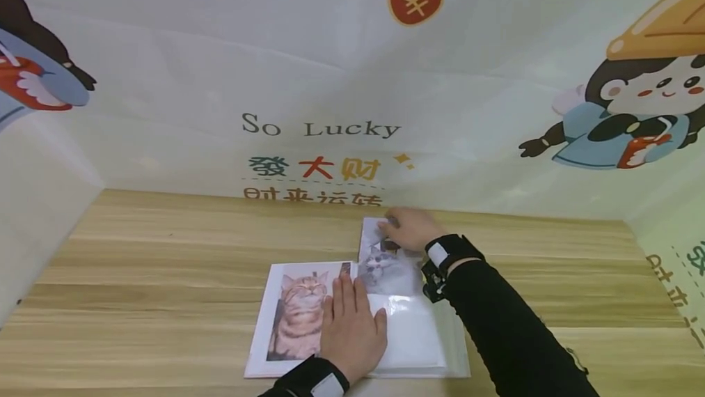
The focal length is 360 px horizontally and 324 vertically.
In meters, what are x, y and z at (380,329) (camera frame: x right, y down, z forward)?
(0.038, 0.190, 0.479)

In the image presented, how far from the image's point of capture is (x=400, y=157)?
565 mm

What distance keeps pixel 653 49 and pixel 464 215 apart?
1.235ft

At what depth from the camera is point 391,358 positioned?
1.565 feet

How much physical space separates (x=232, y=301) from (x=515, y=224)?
1.625 feet

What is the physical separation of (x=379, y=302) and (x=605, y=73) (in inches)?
17.49

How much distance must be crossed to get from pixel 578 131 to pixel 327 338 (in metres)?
0.465

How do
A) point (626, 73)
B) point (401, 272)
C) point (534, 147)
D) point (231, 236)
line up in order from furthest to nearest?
point (231, 236) > point (401, 272) > point (534, 147) > point (626, 73)

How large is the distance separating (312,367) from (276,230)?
29.7 centimetres

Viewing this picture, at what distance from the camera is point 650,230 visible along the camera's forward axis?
0.625 m

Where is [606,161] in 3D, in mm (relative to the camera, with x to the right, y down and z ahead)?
(412, -66, 536)

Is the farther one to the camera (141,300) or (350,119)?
(141,300)

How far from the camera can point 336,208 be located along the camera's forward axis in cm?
68.4

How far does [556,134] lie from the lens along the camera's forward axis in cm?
48.3

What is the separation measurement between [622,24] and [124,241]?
2.481 feet

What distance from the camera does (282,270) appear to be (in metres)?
0.579

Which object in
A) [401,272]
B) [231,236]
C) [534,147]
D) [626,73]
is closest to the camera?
[626,73]

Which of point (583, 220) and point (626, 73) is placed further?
point (583, 220)

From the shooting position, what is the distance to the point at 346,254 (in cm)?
61.5

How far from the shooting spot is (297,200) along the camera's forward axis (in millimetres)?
686

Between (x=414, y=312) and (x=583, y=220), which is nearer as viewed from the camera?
(x=414, y=312)

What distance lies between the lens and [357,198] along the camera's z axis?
0.674 metres

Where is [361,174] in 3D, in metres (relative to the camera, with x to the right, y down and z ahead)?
(0.016, -0.045, 0.605)
